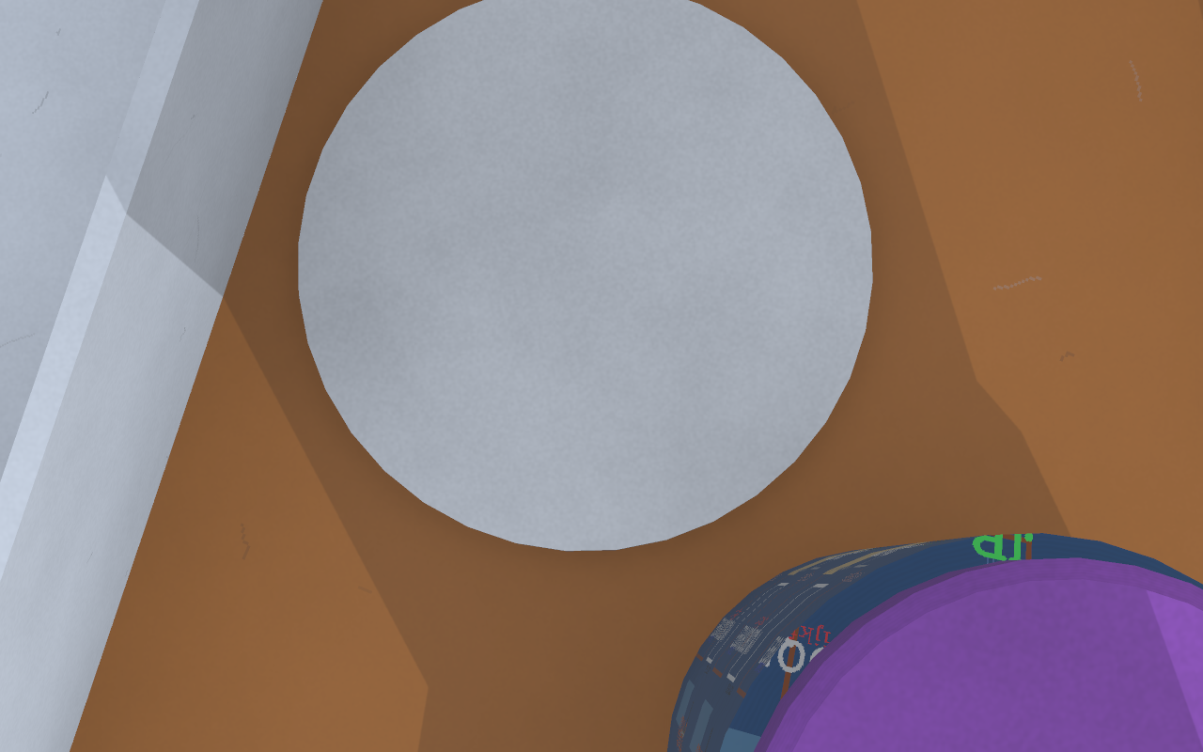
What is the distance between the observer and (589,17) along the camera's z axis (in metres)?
0.361

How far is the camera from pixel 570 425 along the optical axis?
355mm

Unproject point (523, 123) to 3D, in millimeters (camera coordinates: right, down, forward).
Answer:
(-12, -41, 360)

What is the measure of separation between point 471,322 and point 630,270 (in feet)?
0.088

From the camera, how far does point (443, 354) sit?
35.7 centimetres

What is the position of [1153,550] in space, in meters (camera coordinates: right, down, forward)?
(0.088, 0.028, 0.357)

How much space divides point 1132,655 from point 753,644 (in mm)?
62

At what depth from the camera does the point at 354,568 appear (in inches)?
14.08

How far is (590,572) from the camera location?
1.172 ft

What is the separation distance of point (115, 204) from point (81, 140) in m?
0.079

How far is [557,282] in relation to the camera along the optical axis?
14.08 inches

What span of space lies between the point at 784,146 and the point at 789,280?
0.86 inches

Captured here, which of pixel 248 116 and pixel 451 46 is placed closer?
pixel 248 116

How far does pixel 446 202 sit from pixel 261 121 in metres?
0.032

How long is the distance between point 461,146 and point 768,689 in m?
0.156

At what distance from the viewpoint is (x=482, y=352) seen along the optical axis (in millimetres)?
357

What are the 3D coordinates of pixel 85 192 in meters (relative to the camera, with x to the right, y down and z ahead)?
(-0.083, -0.030, 0.360)

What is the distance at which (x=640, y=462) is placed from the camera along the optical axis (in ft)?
1.164

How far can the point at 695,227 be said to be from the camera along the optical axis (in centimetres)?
35.8
